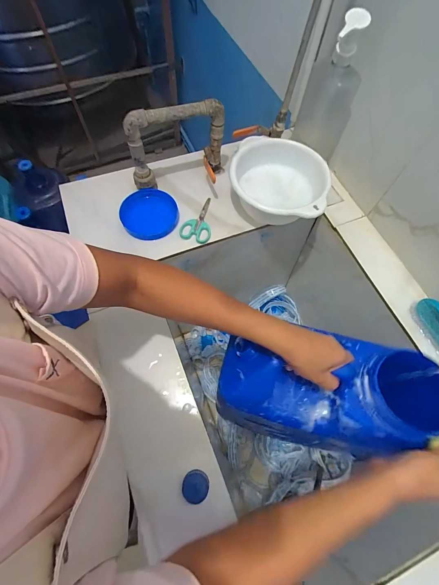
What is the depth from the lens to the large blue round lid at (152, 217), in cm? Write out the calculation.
Opposite edges: (118, 214), (179, 214)
True size across the view ≈ 12.8 cm
Size in the image = 179 − 118 = 61 px
Focal length ≈ 280 px
Depth = focal length × true size / size in the image = 280 × 12.8 / 61 = 58.8 cm
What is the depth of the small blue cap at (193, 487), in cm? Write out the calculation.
Opposite edges: (195, 469), (195, 505)
True size across the view ≈ 5.1 cm
Size in the image = 505 − 469 = 36 px
Depth = focal length × true size / size in the image = 280 × 5.1 / 36 = 39.7 cm
